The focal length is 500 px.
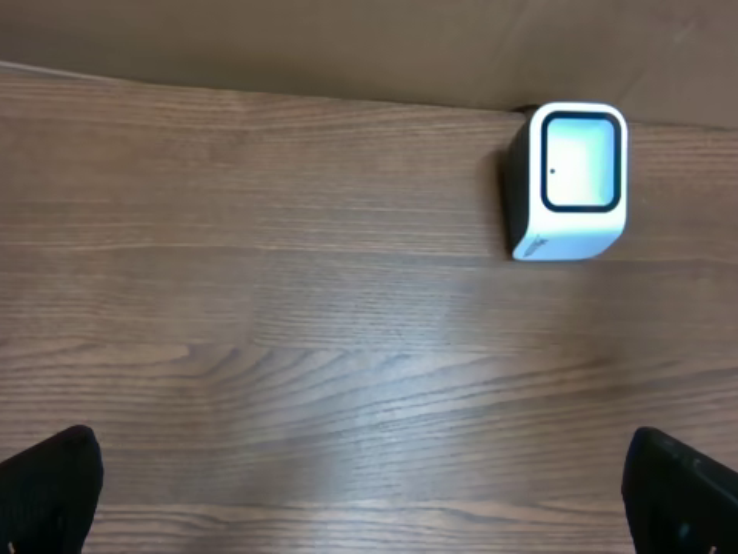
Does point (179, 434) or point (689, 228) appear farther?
point (689, 228)

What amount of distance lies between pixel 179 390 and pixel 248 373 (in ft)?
0.187

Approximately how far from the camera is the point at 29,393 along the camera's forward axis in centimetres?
38.7

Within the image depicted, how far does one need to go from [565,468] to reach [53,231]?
19.18 inches

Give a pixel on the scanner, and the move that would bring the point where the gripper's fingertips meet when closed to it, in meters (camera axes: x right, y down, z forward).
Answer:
(568, 182), offset (0.170, -0.114, 0.328)

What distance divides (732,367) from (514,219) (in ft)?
0.822

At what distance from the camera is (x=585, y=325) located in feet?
1.532

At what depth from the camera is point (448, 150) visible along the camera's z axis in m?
0.502

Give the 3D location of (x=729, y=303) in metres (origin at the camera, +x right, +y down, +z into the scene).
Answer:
(0.353, 0.026, 0.494)

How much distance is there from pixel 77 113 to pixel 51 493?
0.481 m

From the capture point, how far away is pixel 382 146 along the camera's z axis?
0.494m

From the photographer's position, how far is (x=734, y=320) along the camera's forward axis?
1.607 ft

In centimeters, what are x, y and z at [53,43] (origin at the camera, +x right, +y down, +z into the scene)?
(-29.3, -21.6, 45.0)

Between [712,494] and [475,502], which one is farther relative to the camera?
[475,502]

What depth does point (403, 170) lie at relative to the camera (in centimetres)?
48.9

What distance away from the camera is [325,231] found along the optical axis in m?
0.460

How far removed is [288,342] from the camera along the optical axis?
0.426 meters

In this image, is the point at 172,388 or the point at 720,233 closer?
the point at 172,388
